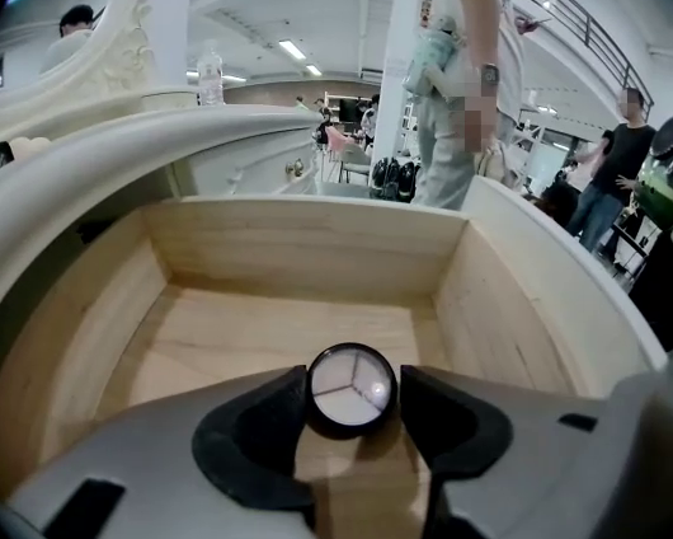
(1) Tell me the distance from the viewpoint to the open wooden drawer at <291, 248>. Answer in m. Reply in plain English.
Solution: About 0.133 meters from the camera.
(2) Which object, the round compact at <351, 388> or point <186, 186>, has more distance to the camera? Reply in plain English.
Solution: Farther: point <186, 186>
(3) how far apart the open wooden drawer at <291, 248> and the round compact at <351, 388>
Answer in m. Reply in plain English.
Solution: I'd say 0.096 meters.
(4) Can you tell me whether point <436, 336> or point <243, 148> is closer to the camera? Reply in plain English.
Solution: Closer: point <436, 336>
